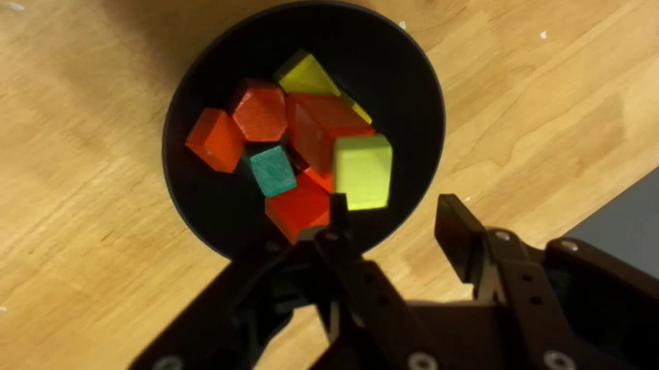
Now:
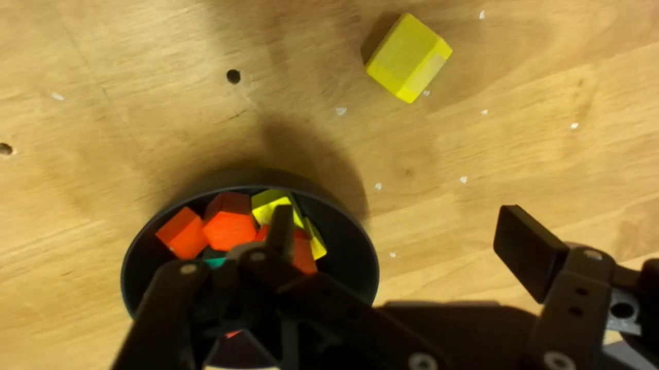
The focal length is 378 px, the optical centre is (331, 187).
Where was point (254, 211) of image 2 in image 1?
[281, 82]
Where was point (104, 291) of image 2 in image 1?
[152, 246]
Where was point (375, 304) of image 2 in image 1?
[435, 177]
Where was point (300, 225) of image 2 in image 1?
[337, 94]
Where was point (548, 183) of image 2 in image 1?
out of view
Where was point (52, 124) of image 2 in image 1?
[24, 46]
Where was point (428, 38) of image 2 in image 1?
out of view
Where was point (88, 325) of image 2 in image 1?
[149, 292]
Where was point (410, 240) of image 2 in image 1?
[452, 86]
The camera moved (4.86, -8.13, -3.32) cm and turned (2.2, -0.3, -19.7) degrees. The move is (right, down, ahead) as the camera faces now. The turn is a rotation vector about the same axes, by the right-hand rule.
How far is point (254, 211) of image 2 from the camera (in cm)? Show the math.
Match in image 1: (281, 82)
Lens distortion: small
Without the rotation = (281, 82) rotated by (-2.2, 0.3, 19.7) degrees = (319, 87)
Parallax in y = 87 - 211 = -124 px
Pixels from centre = 87 - 187 = -100 px
Depth = (focal length · move down - pixels from centre · move ahead) / parallax = (378 · (-8.13) - (-100) · (-3.32)) / (-124) = (-3073.14 - 332) / (-124) = -3405.14 / (-124) = 27.5 cm
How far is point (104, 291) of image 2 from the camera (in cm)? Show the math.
Match in image 1: (152, 246)
Lens distortion: small
Without the rotation = (152, 246) rotated by (-2.2, 0.3, 19.7) degrees = (142, 197)
Parallax in y = 197 - 291 = -94 px
Pixels from centre = 197 - 187 = 10 px
Depth = (focal length · move down - pixels from centre · move ahead) / parallax = (378 · (-8.13) - 10 · (-3.32)) / (-94) = (-3073.14 - (-33.2)) / (-94) = -3039.94 / (-94) = 32.3 cm
